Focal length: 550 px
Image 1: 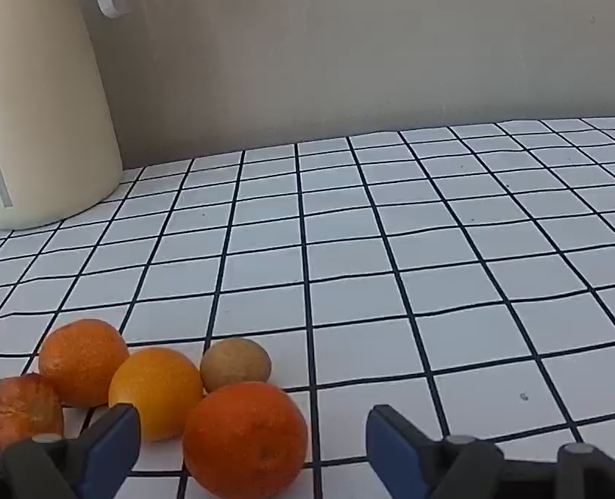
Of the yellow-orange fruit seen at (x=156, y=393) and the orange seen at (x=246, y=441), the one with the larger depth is the yellow-orange fruit.
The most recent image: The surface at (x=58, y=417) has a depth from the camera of 7.6 inches.
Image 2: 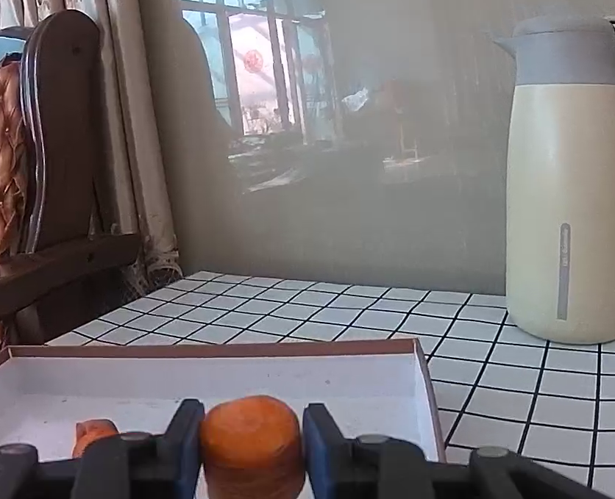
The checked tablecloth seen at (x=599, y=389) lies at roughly 14.0 inches from the camera.
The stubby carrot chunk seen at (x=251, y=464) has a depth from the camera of 4.5 inches.
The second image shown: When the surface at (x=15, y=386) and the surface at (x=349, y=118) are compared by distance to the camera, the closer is the surface at (x=15, y=386).
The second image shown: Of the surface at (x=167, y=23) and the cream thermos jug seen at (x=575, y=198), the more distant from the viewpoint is the surface at (x=167, y=23).
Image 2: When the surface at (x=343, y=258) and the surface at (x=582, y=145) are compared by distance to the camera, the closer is the surface at (x=582, y=145).
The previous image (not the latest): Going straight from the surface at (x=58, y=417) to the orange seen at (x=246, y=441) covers 3.5 inches.
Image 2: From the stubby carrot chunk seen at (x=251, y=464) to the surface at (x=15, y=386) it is 14.8 inches.
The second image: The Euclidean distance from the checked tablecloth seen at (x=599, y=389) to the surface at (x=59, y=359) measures 16.5 inches.
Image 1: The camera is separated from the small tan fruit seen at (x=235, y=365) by 7.9 inches.
